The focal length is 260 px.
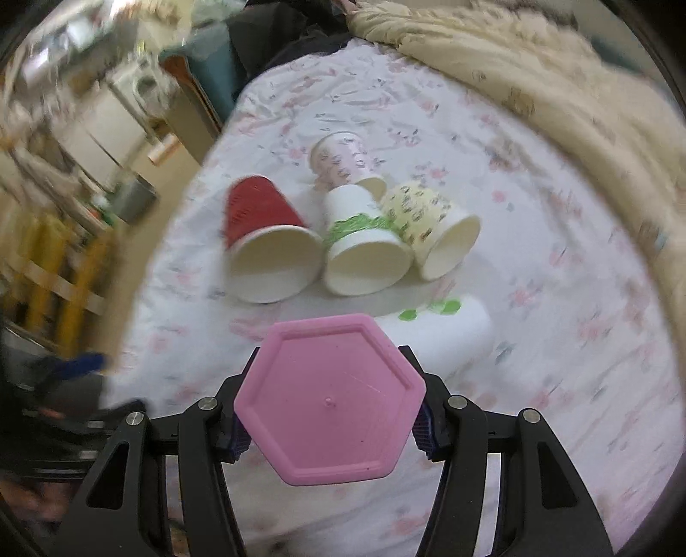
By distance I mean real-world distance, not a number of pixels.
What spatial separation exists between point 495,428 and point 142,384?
0.997 feet

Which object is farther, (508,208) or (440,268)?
(508,208)

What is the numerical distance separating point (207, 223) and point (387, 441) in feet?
1.04

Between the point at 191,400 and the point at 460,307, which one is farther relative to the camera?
the point at 191,400

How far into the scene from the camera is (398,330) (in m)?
0.16

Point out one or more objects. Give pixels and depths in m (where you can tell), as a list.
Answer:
- pink hexagonal plastic cup [330,401]: 0.065 m
- green band [365,253]
- red ribbed paper cup [266,240]: 0.193 m
- cream patterned paper cup [429,232]: 0.189 m

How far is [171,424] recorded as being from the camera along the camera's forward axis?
0.223 feet

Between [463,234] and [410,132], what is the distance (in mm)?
216

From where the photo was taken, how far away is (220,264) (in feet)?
0.92

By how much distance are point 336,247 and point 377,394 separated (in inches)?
5.50

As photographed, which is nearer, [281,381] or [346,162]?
[281,381]

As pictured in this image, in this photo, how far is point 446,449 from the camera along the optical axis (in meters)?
0.06

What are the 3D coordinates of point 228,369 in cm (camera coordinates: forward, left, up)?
(23.0, 9.9, -8.1)

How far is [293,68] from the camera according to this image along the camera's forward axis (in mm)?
459

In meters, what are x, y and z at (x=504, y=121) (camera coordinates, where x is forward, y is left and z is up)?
(0.292, -0.275, 0.260)

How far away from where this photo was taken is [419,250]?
0.649ft

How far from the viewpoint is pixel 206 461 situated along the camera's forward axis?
0.169 feet

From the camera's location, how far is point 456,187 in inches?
10.65
